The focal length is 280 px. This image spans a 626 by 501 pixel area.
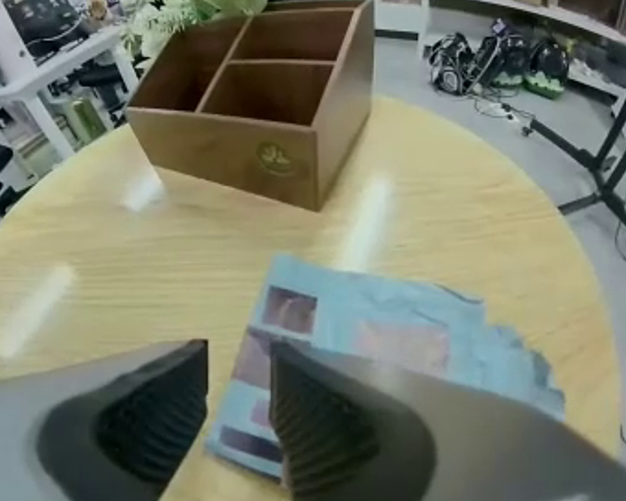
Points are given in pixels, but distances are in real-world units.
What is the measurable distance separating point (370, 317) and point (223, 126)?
0.151 m

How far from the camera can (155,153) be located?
0.230m

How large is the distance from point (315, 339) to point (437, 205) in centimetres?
13.5

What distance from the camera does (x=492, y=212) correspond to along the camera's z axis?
0.662 feet

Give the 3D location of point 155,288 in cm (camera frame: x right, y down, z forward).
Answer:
(-10.7, 2.9, 17.3)

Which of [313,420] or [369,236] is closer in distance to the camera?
[313,420]

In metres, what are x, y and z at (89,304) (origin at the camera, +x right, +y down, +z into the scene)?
(-0.161, 0.047, 0.163)

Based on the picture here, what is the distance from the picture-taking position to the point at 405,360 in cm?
14.0

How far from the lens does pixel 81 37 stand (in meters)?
0.732

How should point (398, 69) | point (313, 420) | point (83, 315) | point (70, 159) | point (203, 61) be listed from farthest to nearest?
point (398, 69)
point (70, 159)
point (203, 61)
point (83, 315)
point (313, 420)

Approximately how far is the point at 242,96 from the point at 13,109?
7.052 ft

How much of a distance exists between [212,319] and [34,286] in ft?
0.587

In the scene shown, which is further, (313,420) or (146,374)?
(313,420)

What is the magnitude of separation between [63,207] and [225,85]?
0.227m

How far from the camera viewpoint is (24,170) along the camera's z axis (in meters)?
1.280

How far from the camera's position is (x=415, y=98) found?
169.8 cm

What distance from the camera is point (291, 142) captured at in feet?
0.529

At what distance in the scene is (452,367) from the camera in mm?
137

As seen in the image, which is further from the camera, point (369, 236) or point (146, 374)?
point (369, 236)

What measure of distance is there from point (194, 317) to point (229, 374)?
0.043m

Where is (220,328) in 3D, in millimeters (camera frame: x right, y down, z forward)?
(-54, 48, 160)

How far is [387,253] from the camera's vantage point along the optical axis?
187mm

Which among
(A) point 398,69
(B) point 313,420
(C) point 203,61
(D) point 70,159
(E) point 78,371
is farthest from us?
(A) point 398,69
